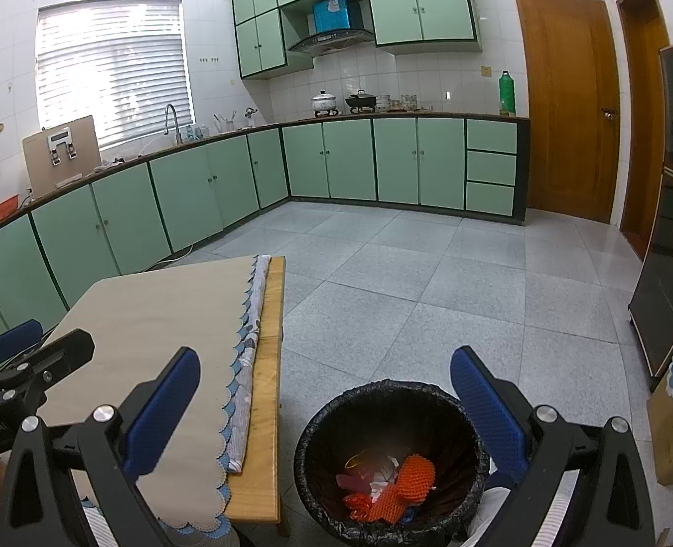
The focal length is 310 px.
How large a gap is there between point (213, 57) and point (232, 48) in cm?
28.2

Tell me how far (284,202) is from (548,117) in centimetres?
259.0

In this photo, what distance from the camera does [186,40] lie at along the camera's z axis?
6.419 feet

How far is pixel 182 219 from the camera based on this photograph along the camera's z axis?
1958 mm

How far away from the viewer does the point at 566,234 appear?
175.0 cm

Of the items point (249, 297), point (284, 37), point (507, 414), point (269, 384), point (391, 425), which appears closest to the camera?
point (507, 414)

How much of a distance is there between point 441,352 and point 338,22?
269.0 cm

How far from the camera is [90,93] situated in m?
1.43

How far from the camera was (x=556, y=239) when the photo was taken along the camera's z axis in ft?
5.61

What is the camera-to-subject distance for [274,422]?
306 mm

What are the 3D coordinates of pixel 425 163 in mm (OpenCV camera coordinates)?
(670, -811, 2105)

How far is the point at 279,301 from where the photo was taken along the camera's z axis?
1.735ft

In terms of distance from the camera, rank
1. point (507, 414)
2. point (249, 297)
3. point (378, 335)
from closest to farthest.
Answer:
1. point (507, 414)
2. point (249, 297)
3. point (378, 335)

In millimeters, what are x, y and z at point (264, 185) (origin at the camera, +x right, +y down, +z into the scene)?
(-642, -781, 2591)

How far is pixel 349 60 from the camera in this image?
2417 millimetres

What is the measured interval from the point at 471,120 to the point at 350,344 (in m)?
1.70

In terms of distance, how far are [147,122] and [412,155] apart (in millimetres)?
2187

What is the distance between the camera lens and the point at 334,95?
8.806 feet

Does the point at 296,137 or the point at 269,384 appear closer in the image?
the point at 269,384

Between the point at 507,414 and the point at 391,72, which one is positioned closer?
the point at 507,414

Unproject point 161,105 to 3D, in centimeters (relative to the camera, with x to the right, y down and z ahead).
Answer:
(-149.7, -143.9, 201.3)

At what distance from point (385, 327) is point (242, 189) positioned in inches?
70.39

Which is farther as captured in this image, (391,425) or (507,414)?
(391,425)
